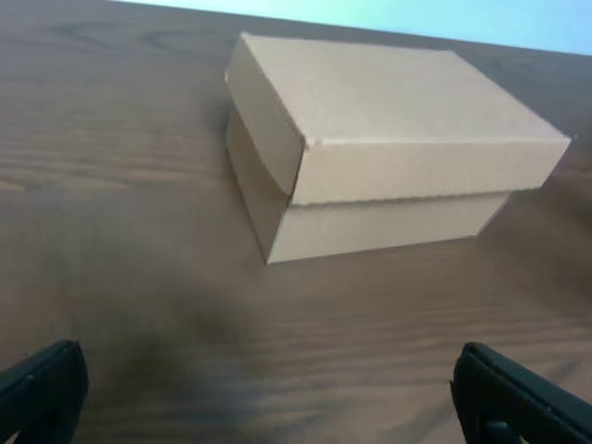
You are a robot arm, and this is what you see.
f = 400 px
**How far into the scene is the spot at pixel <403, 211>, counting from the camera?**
The spot at pixel <403, 211> sits about 282 mm away.

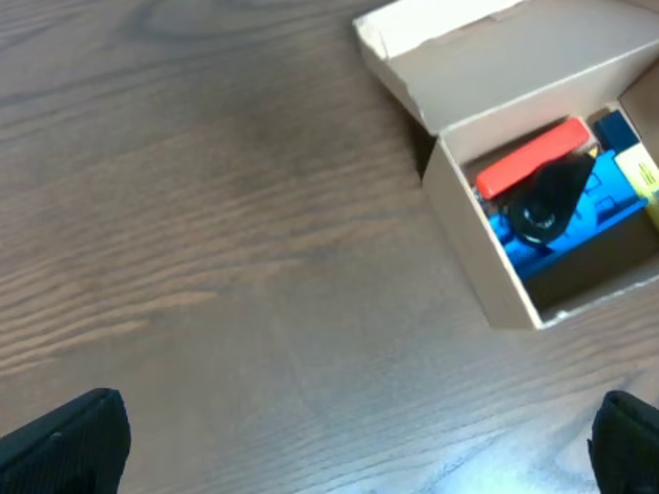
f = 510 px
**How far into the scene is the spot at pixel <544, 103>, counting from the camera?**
The spot at pixel <544, 103> sits about 351 mm away.

